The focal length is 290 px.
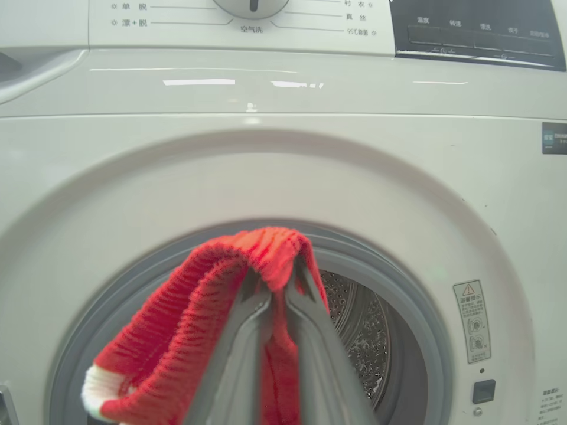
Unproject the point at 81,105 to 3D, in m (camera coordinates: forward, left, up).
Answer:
(0.146, 0.109, 0.058)

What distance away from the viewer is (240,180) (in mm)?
167

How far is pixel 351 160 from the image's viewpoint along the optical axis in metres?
0.178

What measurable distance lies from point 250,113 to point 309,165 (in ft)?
0.154

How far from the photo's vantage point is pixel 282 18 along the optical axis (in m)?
0.158

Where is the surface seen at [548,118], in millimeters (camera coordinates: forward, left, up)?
(198, -188, 66)

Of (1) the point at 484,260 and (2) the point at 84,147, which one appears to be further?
(1) the point at 484,260

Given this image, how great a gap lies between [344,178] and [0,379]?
233 millimetres

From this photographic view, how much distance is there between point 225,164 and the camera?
0.165 m

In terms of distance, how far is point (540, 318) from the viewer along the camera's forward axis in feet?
0.708

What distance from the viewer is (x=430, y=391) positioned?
0.708 feet

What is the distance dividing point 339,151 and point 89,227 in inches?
5.89

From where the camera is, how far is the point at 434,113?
0.599 ft

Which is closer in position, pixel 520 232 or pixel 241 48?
pixel 241 48

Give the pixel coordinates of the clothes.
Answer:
(173, 331)

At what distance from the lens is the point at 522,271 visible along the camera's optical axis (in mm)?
206

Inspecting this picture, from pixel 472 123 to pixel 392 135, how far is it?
0.060 metres
